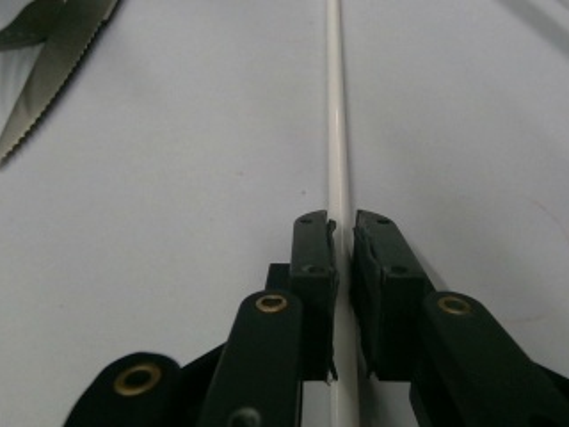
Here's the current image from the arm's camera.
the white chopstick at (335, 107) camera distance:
0.133 m
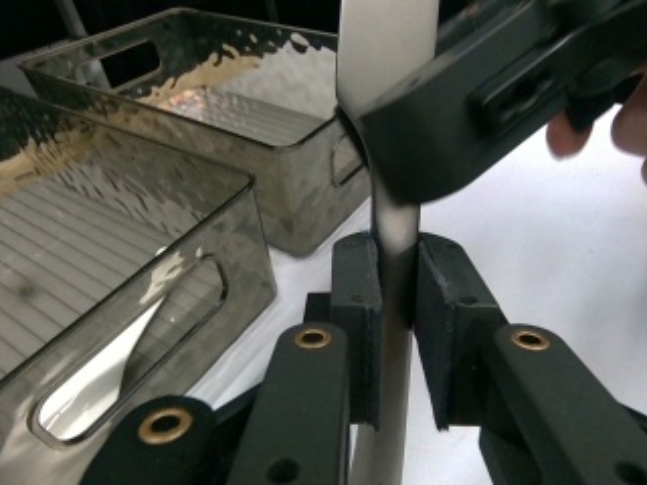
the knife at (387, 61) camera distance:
0.079 m
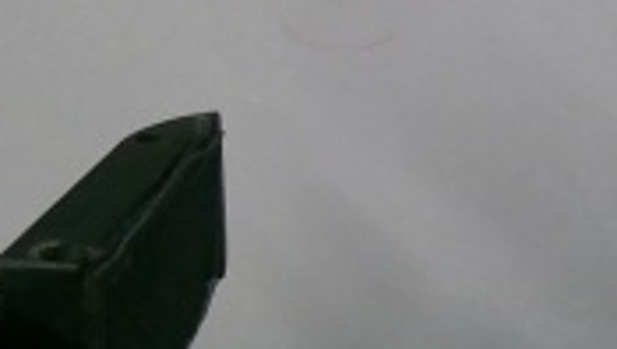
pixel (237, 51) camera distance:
0.197 m
